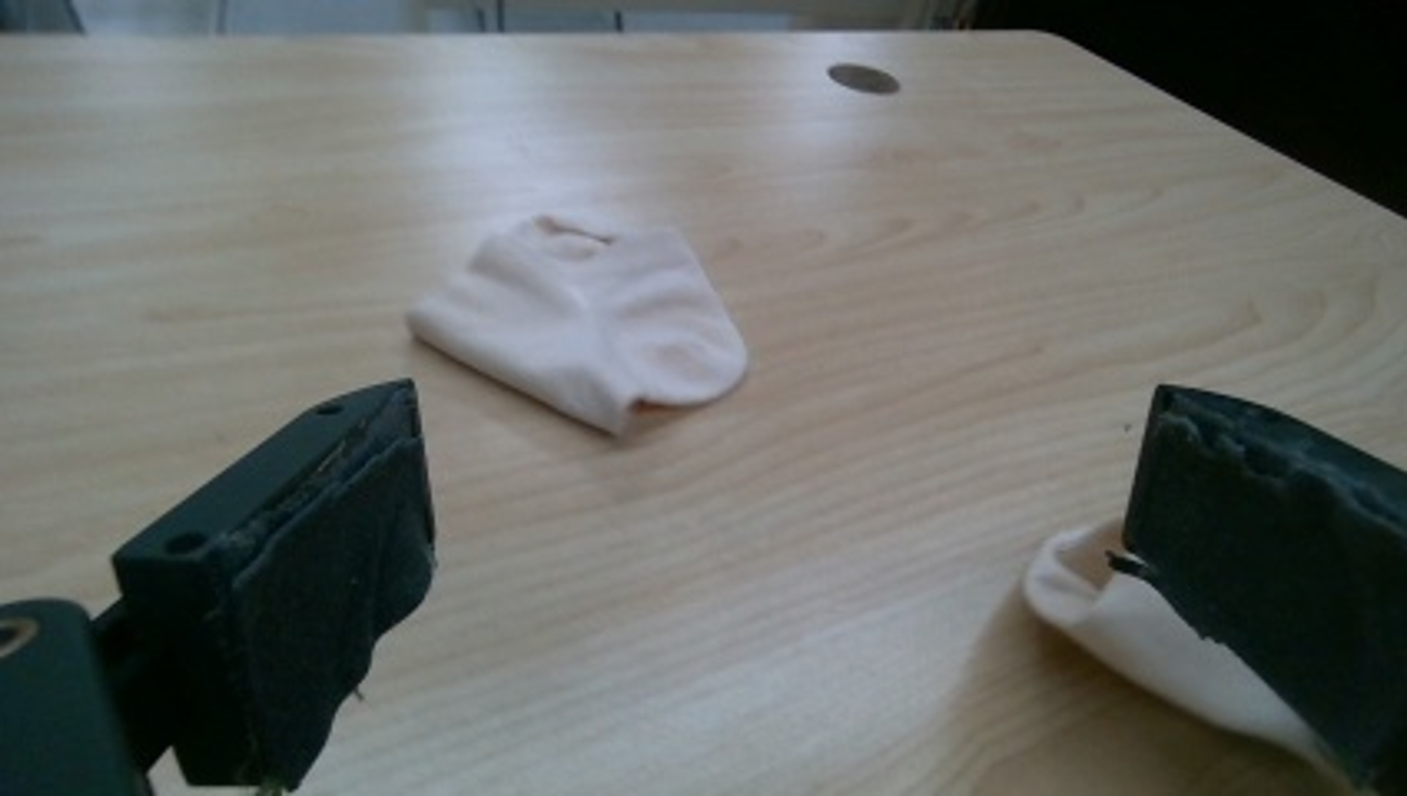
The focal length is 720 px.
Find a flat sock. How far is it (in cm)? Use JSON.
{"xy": [582, 323], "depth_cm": 23.8}
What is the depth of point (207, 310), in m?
0.237
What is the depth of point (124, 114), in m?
0.315
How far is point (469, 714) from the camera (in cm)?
16.0
